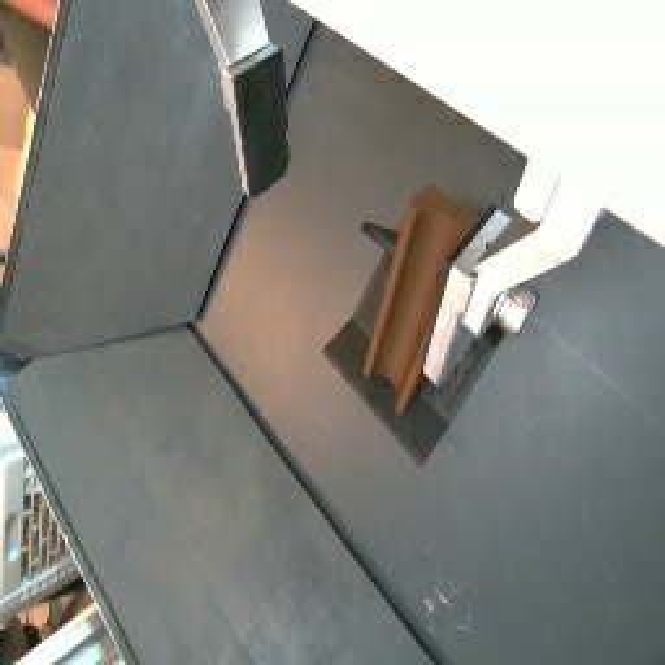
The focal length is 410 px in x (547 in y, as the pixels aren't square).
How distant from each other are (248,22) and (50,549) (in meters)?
1.04

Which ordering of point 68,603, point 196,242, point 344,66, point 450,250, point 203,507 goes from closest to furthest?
point 450,250
point 344,66
point 203,507
point 196,242
point 68,603

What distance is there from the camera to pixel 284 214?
0.44m

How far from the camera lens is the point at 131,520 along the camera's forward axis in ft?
1.41

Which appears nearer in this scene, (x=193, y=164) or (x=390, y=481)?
(x=390, y=481)

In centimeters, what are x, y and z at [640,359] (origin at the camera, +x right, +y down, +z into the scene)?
(23.4, 1.5, 29.8)

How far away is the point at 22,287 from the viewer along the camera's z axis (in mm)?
468

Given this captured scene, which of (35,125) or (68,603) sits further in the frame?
(68,603)

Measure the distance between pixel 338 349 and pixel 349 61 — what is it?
0.21 meters

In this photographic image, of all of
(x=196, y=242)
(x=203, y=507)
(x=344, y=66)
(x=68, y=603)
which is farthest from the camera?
(x=68, y=603)

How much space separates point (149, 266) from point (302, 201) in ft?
0.65

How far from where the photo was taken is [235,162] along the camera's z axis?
1.460 ft

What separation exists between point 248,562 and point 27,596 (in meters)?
0.72

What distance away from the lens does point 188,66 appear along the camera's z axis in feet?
1.33

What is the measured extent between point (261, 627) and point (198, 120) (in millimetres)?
391

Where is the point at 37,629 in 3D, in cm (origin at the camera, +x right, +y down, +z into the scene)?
(-93.5, 72.7, 130.9)

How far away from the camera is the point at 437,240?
269 mm

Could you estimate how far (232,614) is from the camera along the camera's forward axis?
39.6 cm

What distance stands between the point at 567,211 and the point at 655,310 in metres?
0.29

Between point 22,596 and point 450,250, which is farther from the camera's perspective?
point 22,596

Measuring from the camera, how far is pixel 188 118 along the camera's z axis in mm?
423

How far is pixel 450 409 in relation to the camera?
362 mm

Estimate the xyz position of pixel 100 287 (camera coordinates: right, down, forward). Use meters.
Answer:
(-0.269, -0.041, 0.481)
